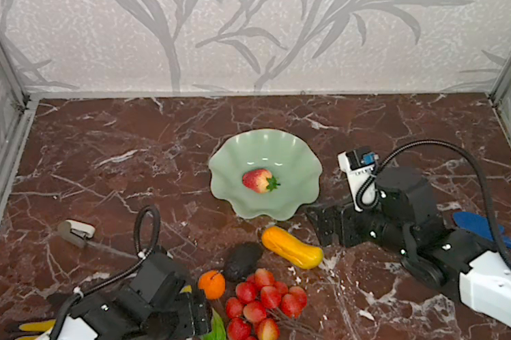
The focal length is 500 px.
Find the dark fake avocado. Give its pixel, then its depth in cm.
(241, 259), 91.5 cm
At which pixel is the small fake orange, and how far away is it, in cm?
(212, 282), 90.0 cm
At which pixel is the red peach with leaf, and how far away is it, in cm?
(261, 181), 102.9 cm
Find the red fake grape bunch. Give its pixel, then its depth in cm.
(258, 304), 83.9 cm
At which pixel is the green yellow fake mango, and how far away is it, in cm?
(213, 339), 82.9 cm
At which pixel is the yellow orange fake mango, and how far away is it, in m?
(307, 257), 0.924 m
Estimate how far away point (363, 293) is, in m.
0.92
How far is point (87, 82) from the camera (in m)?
1.25
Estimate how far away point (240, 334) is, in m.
0.84
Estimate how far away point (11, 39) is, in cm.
113.9
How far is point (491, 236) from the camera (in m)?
0.59
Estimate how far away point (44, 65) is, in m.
1.21
